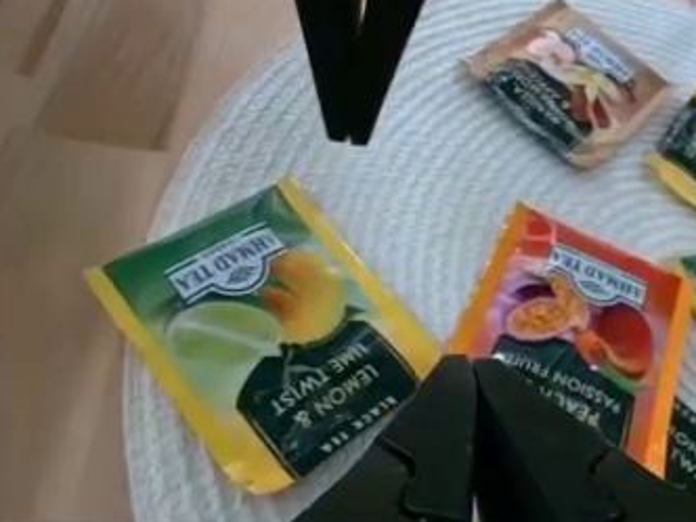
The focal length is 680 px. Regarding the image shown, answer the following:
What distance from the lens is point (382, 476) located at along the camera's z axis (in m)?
0.066

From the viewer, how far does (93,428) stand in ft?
0.543

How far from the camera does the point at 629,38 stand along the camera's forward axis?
28.8 cm

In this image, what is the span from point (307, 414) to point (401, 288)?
50mm

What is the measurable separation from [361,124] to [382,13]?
0.023 m

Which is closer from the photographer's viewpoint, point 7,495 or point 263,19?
point 7,495

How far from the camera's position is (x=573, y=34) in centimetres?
27.6

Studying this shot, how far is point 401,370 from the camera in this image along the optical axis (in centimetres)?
18.2

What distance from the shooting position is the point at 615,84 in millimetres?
264

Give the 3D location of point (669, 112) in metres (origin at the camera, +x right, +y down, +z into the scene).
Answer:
(0.132, -0.061, 0.266)

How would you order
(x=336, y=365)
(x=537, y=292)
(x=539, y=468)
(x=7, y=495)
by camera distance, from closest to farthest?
(x=539, y=468), (x=7, y=495), (x=336, y=365), (x=537, y=292)

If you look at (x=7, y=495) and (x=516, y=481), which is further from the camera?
(x=7, y=495)

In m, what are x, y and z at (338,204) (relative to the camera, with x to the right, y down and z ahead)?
(-0.002, -0.017, 0.213)

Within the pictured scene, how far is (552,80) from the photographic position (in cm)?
25.9

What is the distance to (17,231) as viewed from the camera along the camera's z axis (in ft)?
0.627

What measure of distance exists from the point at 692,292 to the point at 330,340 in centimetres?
12.5

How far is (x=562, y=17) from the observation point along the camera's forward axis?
28.2 cm

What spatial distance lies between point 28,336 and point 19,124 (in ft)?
0.231

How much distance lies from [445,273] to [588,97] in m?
0.107

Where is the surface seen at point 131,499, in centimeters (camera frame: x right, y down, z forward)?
(-4.9, 5.4, 15.8)

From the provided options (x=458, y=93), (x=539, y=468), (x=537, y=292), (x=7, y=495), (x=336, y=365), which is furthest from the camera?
(x=458, y=93)

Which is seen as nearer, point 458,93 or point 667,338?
point 667,338
